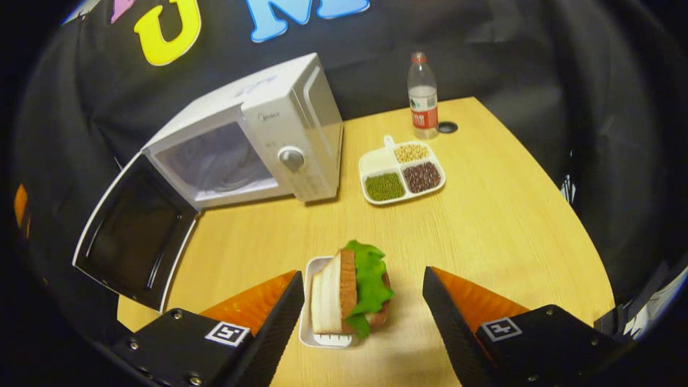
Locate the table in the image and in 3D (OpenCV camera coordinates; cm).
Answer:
[513, 229], at (25.6, 7.0, 28.8)

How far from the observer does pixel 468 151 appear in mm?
428

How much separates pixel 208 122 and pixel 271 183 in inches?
7.71

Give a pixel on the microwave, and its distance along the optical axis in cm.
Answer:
(269, 126), 32.0 cm

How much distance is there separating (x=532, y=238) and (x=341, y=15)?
694 millimetres

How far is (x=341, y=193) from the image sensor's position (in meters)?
0.464

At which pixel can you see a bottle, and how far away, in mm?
[423,96], 408 mm

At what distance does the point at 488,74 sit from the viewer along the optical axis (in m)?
0.501

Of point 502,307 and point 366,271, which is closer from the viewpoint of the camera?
point 502,307

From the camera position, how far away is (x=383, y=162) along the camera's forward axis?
0.466m

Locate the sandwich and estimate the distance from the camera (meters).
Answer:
(350, 292), 0.219 meters

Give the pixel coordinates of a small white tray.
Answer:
(313, 336)

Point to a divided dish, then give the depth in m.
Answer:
[401,171], 0.435 m

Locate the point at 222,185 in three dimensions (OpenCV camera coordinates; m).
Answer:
(-0.297, -0.016, 0.520)

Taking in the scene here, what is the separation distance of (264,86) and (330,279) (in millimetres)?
357

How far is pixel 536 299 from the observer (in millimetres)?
204

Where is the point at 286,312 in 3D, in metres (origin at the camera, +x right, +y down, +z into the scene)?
(-0.032, 0.073, 0.109)

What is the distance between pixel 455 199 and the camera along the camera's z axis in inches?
14.39

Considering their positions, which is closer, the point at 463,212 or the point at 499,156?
the point at 463,212

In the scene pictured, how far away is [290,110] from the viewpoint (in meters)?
0.301

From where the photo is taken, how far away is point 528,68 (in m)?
0.437

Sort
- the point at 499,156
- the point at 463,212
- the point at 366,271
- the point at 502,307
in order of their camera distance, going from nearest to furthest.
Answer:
the point at 502,307, the point at 366,271, the point at 463,212, the point at 499,156

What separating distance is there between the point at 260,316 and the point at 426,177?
1.235ft
